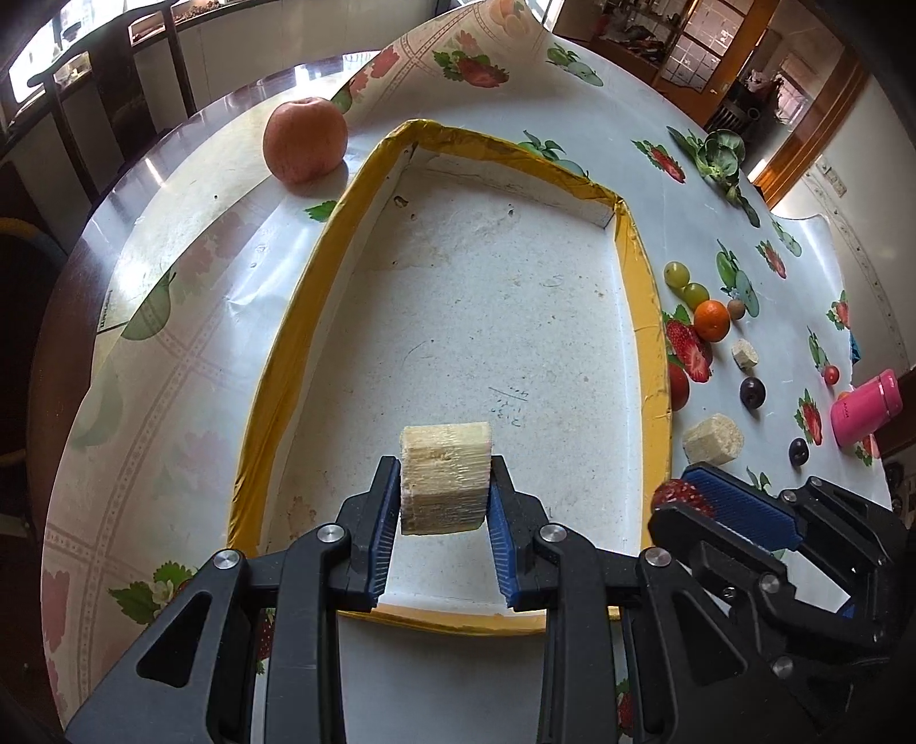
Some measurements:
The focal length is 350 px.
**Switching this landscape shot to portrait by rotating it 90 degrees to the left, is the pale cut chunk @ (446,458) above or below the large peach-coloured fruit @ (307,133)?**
Above

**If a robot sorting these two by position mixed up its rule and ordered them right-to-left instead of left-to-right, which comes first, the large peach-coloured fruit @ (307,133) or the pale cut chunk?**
The pale cut chunk

